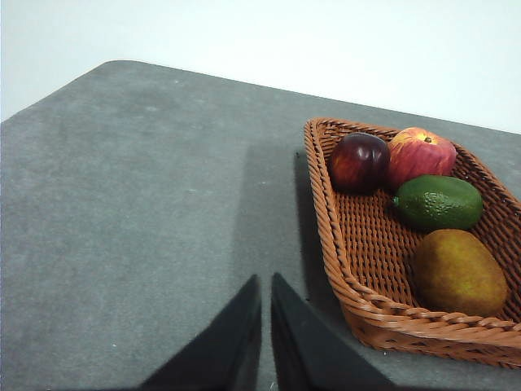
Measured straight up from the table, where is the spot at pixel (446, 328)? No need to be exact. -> Approximately 2 inches
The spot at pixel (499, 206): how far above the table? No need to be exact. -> Approximately 2 inches
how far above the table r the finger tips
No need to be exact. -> Approximately 4 inches
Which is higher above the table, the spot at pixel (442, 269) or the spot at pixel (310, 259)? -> The spot at pixel (442, 269)
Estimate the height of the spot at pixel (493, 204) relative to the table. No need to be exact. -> Approximately 2 inches
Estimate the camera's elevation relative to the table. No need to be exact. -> Approximately 8 inches
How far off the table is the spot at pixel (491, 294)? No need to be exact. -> Approximately 2 inches
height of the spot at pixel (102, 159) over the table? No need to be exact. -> Approximately 0 inches
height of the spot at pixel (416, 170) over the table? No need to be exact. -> Approximately 2 inches
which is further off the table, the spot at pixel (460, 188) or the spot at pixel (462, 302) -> The spot at pixel (460, 188)
